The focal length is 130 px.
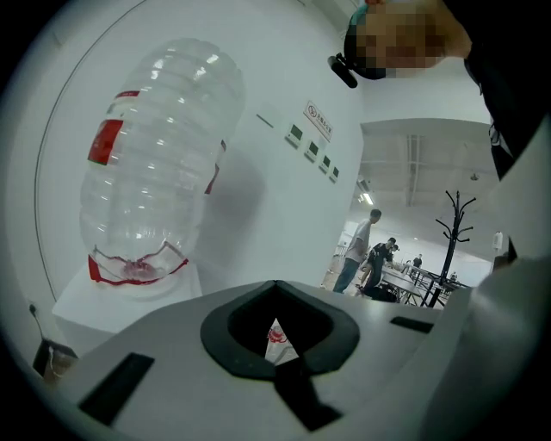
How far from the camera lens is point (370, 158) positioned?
3112 mm

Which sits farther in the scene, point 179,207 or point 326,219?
point 326,219

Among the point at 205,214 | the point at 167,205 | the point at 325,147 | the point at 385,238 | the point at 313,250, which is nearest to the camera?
the point at 167,205

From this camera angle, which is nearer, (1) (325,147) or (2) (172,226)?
(2) (172,226)

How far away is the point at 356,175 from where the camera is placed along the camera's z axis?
1043 millimetres

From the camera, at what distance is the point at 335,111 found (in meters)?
0.698

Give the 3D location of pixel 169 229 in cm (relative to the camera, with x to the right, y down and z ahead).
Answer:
(-19.9, 2.0, 20.1)

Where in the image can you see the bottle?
(158,155)

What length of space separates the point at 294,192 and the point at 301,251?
349mm

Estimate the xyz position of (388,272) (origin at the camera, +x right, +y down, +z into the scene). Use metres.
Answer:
(2.142, 1.024, 1.914)

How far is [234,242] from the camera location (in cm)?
48.2

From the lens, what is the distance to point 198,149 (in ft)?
0.560

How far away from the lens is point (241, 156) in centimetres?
42.9

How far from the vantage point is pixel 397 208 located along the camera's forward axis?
4316 millimetres

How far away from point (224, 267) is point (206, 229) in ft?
0.561

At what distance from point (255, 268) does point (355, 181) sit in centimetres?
111.0

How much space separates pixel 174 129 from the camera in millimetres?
131

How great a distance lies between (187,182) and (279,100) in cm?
56.4
